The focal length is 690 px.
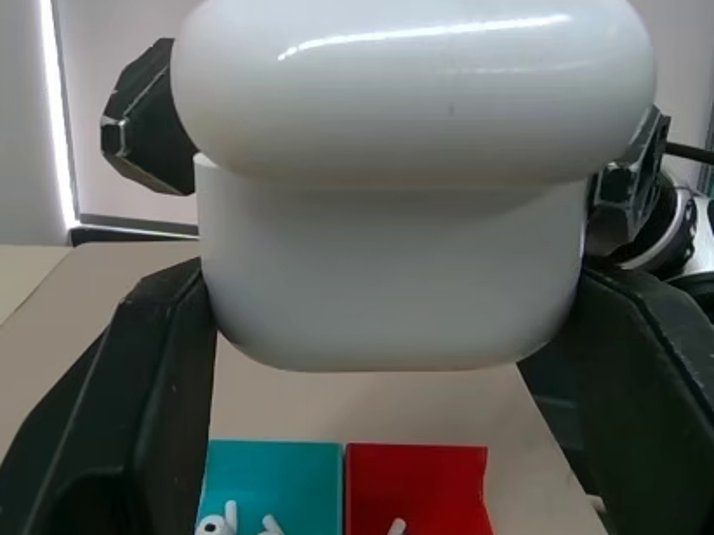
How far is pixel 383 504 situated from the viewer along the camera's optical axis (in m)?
0.348

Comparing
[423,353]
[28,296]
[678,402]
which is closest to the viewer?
[678,402]

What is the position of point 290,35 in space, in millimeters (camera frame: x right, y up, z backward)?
(-7, 23, -68)

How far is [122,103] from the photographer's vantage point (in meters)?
0.102

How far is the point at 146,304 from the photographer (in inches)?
3.26

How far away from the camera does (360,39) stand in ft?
0.222

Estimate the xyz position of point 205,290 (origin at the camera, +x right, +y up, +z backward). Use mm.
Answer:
(-21, -3, -94)

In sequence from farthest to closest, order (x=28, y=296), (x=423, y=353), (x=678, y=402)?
(x=28, y=296) → (x=423, y=353) → (x=678, y=402)

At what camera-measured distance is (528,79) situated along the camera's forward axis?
0.222ft

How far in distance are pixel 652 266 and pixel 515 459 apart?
0.129m

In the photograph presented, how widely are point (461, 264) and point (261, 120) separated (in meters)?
0.033

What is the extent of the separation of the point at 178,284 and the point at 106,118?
0.100ft

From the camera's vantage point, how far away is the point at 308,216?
84 millimetres

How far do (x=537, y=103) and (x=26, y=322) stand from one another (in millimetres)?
569

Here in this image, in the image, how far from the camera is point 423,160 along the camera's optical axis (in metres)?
0.072

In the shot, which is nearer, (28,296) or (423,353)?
(423,353)

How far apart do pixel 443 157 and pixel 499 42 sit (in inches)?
0.50

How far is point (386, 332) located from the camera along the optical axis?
0.092m

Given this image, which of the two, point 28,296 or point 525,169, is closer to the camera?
point 525,169

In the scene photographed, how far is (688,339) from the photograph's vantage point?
0.073 meters

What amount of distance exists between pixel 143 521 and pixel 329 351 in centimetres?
3.6

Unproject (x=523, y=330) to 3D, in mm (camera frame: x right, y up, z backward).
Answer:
(22, -8, -92)
